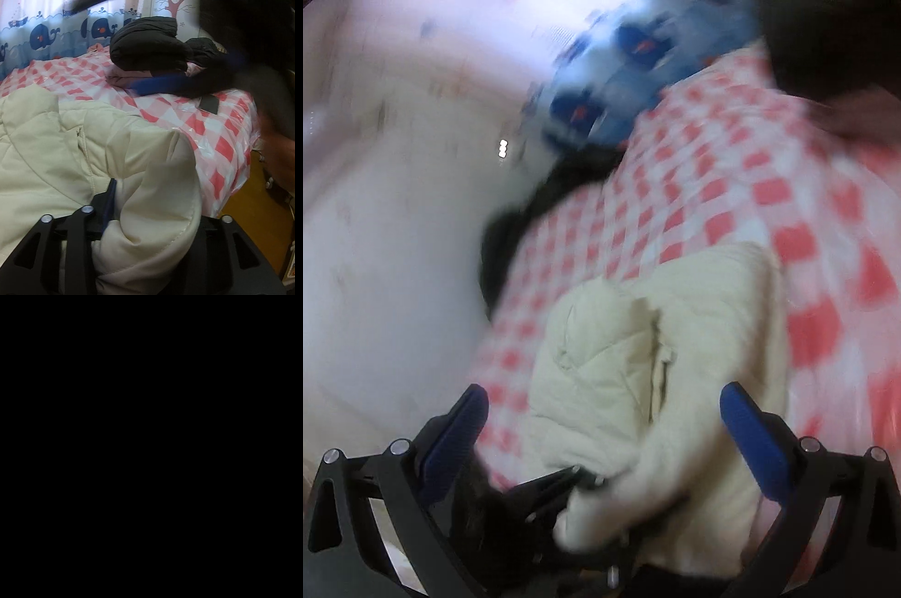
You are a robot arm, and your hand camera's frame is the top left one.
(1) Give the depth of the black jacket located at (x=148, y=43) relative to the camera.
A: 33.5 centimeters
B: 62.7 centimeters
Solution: A
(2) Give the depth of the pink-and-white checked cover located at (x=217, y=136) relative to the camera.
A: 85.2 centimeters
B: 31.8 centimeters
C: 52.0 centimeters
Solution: B
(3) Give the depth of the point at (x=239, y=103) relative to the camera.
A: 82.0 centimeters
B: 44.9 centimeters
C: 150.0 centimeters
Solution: B
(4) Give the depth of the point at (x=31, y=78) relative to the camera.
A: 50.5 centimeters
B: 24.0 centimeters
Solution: A
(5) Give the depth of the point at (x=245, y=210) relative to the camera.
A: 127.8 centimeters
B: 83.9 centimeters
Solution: B
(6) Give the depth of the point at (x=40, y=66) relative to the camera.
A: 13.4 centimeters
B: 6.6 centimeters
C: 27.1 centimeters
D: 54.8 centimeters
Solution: D
